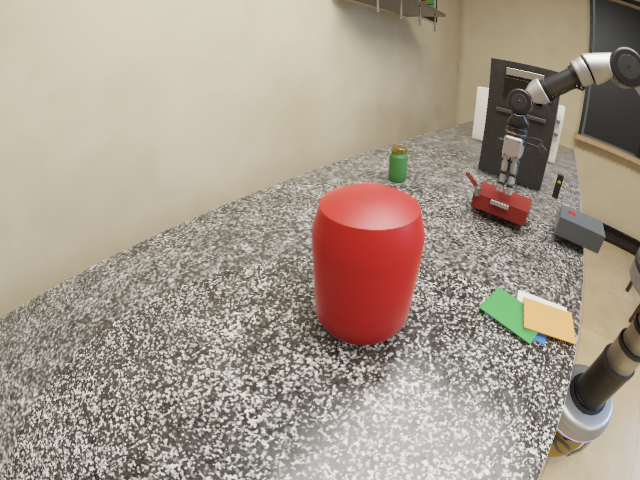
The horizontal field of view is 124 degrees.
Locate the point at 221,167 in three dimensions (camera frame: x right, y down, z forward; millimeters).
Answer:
(-491, -362, 1388)

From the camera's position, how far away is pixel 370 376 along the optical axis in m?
0.41

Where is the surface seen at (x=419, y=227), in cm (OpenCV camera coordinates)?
(13.3, -1.7, 38.0)

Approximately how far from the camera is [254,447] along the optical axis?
1.048 ft

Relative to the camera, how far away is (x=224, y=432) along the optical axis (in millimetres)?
335

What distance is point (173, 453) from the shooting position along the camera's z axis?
29.7 centimetres

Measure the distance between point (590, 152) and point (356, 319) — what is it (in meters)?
3.57

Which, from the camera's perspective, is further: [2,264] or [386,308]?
[2,264]

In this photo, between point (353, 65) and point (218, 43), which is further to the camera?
point (353, 65)

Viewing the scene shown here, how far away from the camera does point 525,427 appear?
29.8 cm

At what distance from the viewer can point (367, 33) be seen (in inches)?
66.83

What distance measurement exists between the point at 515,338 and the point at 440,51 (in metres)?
3.09

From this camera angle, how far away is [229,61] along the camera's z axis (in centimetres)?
117.1

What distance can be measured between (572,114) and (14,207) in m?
4.38

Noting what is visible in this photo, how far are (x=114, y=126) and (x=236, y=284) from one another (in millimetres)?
915

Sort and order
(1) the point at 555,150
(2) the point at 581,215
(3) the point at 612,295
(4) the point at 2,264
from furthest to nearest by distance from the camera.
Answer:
(3) the point at 612,295 > (1) the point at 555,150 > (4) the point at 2,264 > (2) the point at 581,215

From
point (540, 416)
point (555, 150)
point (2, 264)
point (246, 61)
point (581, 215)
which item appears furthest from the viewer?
point (555, 150)

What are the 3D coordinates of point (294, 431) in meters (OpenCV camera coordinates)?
(-0.035, 0.260, 0.342)

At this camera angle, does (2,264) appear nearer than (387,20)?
Yes

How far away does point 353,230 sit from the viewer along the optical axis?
14.05 inches

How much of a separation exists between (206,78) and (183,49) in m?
0.18

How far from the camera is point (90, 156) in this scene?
0.90 m

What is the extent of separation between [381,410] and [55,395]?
1.878 feet
